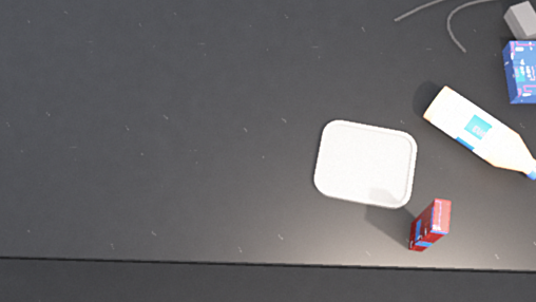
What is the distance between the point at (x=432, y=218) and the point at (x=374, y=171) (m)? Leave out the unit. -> 0.194
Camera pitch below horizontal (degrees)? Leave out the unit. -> 70
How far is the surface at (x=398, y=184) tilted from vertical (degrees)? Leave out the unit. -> 90
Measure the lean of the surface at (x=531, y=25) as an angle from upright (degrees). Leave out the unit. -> 90
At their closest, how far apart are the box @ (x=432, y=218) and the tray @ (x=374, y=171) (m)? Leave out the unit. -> 0.031
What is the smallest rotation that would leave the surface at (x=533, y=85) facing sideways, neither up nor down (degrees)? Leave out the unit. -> 90
